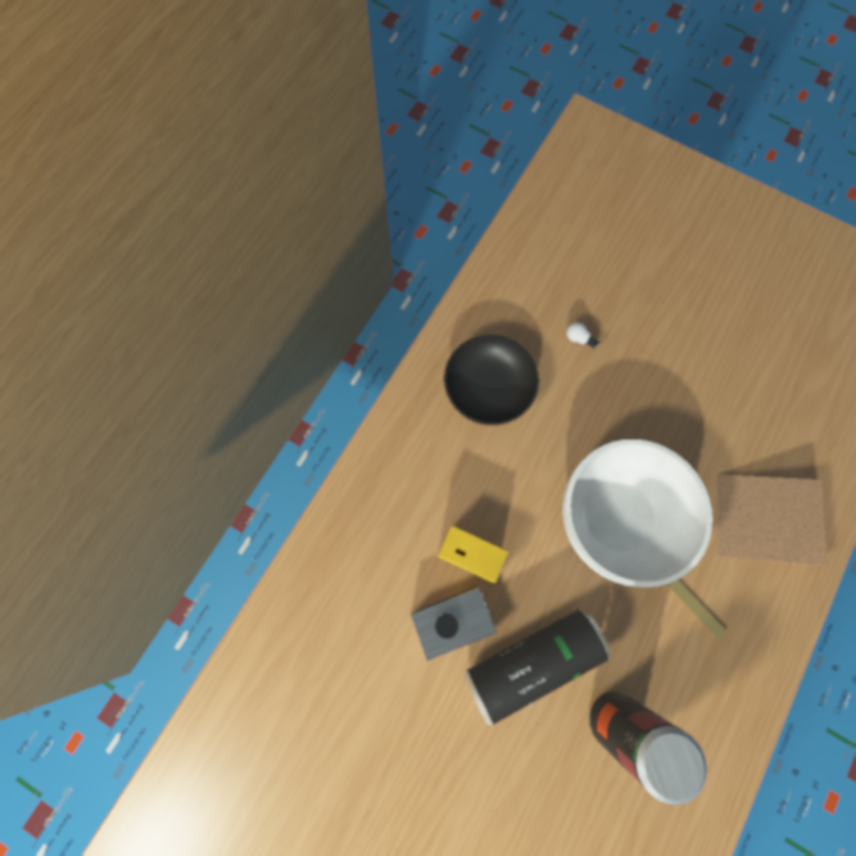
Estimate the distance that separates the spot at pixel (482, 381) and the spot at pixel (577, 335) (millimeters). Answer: 119mm
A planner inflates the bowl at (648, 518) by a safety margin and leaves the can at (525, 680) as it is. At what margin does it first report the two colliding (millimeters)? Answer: 38mm
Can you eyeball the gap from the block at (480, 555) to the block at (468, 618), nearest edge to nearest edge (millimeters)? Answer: 11mm
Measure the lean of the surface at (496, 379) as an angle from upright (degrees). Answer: 90°
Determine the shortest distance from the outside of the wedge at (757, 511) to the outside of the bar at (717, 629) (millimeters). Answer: 52mm
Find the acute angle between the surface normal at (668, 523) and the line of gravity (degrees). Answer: 40°
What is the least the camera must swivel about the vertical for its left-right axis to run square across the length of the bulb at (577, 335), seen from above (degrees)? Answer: 55°
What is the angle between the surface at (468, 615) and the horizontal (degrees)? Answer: 0°
